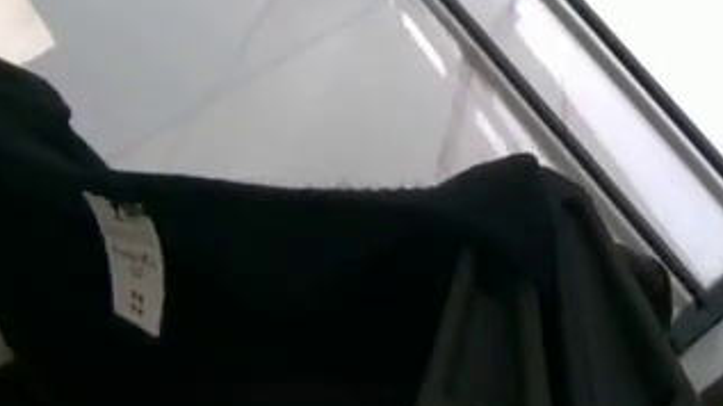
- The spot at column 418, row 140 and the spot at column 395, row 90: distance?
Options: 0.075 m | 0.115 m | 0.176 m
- 0.075 m
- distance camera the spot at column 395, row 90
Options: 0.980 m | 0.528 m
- 0.980 m
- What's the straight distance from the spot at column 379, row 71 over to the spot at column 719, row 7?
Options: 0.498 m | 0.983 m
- 0.498 m
